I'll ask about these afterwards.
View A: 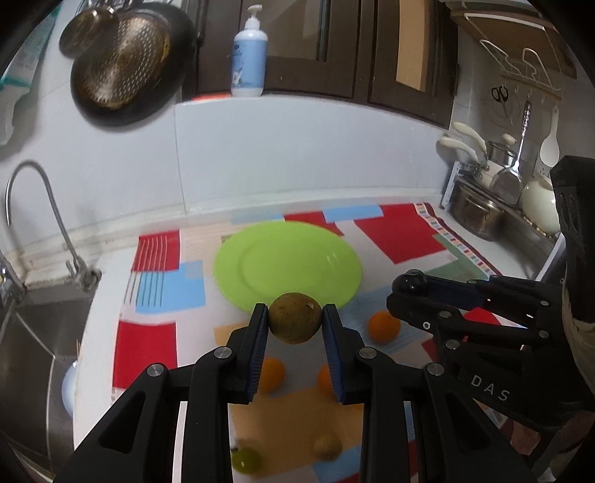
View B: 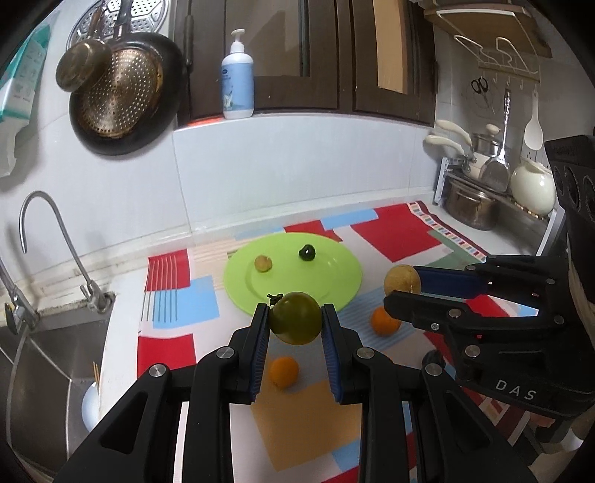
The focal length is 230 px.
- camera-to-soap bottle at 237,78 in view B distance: 0.310m.
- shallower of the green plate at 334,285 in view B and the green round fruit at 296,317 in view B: The green round fruit.
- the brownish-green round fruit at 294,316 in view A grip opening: 0.027m.
